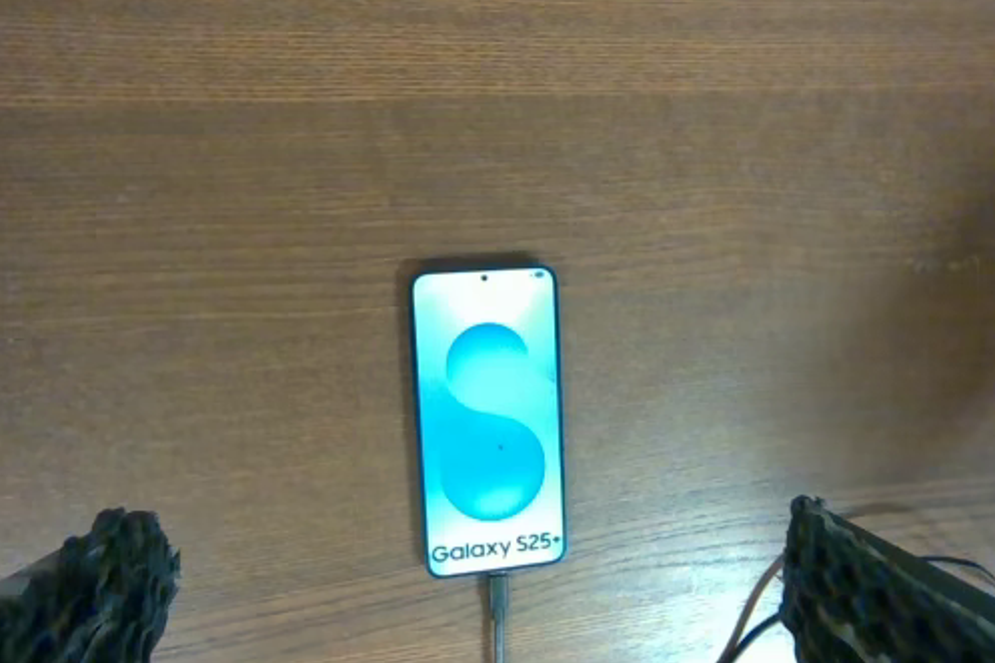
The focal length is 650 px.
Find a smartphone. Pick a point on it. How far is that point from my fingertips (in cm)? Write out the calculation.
Where the fingertips would meet: pixel (475, 545), depth ~ 9.5 cm
Smartphone: pixel (483, 311), depth ~ 32.6 cm
Ahead = object depth - fingertip depth = 32.6 - 9.5 = 23.1 cm
Right of the fingertips ~ 0.2 cm
Down from the fingertips ~ -3.6 cm
Straight-line distance = sqrt(ahead**2 + right**2 + down**2) = sqrt(23.1**2 + 0.2**2 + (-3.6)**2) = 23.4 cm
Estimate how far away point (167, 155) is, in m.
0.302
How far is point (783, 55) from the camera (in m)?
0.361
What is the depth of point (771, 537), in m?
0.380
